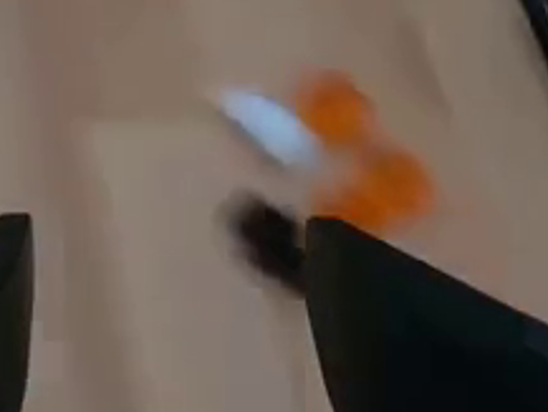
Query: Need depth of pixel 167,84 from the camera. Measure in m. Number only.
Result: 0.255
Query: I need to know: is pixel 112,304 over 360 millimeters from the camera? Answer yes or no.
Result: No.
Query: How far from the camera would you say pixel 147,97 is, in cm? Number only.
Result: 25.1
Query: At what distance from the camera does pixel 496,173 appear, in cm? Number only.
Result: 30.8
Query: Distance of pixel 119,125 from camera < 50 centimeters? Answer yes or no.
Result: Yes.
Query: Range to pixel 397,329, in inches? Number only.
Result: 3.4
